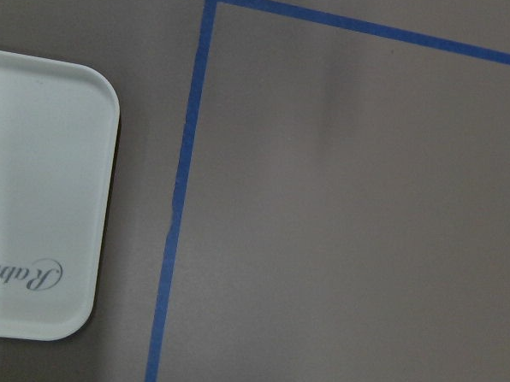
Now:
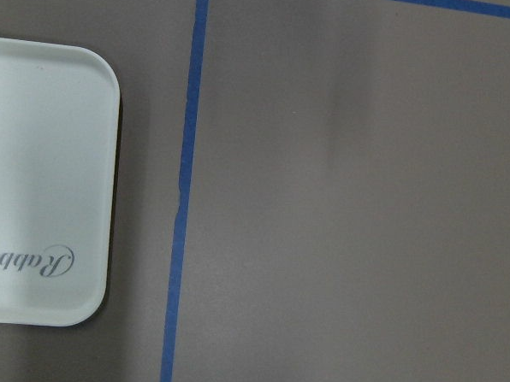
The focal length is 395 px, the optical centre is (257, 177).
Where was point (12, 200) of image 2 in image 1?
[3, 212]
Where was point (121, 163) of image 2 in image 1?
[116, 180]
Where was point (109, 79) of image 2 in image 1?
[110, 97]
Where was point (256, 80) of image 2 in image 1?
[253, 107]
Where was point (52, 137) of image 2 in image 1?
[48, 151]
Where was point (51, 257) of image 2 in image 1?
[39, 271]
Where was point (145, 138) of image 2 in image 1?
[141, 156]
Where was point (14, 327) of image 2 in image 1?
out of view
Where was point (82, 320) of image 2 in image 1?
[68, 335]
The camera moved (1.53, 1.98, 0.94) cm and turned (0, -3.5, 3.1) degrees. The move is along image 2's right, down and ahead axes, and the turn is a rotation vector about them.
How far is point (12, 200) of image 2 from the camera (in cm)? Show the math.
Same point in image 1: (3, 212)
Lens distortion: small
Corrected for the turn = (3, 212) rotated by (0, 3.5, -3.1) degrees = (38, 223)
Disparity in x = 38 - 12 = 26 px
Pixels from centre = 38 - 257 = -219 px
Depth = (focal length * move right - pixels from centre * move ahead) / disparity = (395 * 1.53 - (-219) * 0.94) / 26 = (604.35 - (-205.86)) / 26 = 810.21 / 26 = 31.2 cm
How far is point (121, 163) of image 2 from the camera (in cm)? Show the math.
Same point in image 1: (116, 180)
Lens distortion: small
Corrected for the turn = (116, 180) rotated by (0, 3.5, -3.1) degrees = (143, 187)
Disparity in y = 187 - 163 = 24 px
Pixels from centre = 187 - 177 = 10 px
Depth = (focal length * move down - pixels from centre * move ahead) / disparity = (395 * 1.98 - 10 * 0.94) / 24 = (782.1 - 9.4) / 24 = 772.7 / 24 = 32.2 cm
